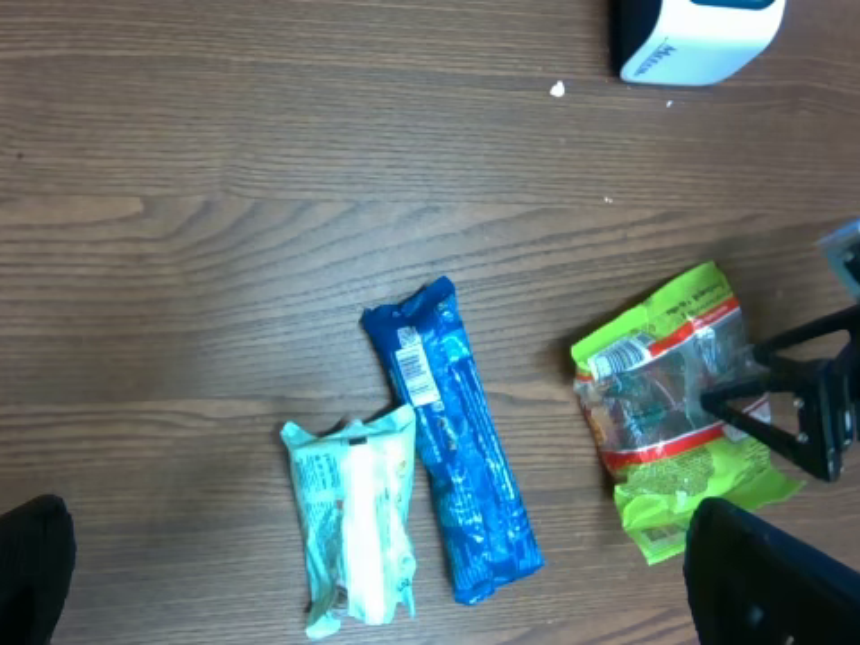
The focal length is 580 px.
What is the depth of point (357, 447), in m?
0.334
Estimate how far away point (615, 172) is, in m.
0.414
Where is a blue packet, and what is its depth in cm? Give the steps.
Position in the image: (414, 328)
Edges: (406, 301), (503, 584)
Apparent size = sqrt((503 - 406)**2 + (584 - 301)**2) = 299 px
True size ~ 18.6 cm
Distance from the camera = focal length * true size / apparent size = 580 * 18.6 / 299 = 36.1 cm
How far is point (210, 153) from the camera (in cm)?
36.1
